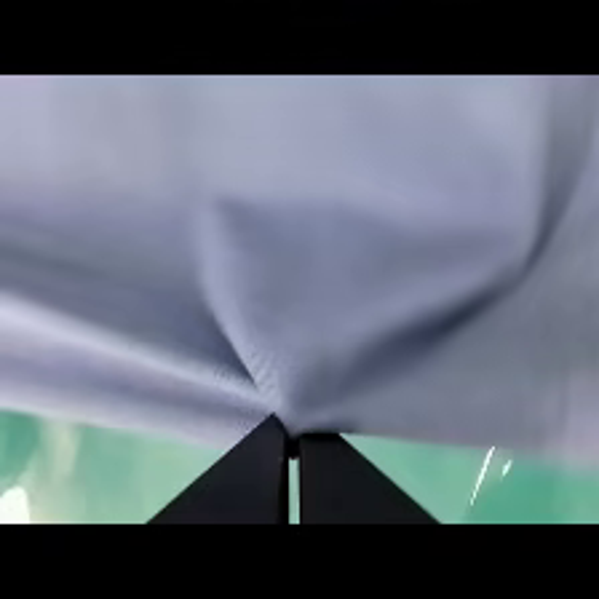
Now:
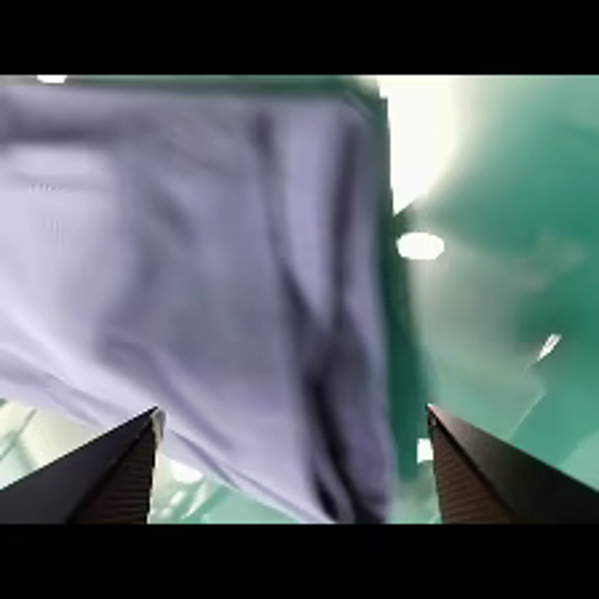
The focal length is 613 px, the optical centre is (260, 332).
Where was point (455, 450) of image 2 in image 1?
on the gripper
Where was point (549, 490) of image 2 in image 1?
on the gripper
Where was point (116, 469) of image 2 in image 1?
on the gripper
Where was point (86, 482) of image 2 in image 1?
on the gripper
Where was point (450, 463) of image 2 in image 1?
on the gripper
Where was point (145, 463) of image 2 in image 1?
on the gripper
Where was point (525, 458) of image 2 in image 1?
on the gripper
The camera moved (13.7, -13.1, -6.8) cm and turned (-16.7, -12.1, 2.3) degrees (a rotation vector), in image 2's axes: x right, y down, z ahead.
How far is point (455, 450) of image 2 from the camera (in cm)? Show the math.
Match in image 1: it moves with the camera, so can't triangulate
Depth by eye ~ 14.4 cm
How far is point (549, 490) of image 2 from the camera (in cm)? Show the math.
Match in image 1: it moves with the camera, so can't triangulate
Depth by eye ~ 11.5 cm
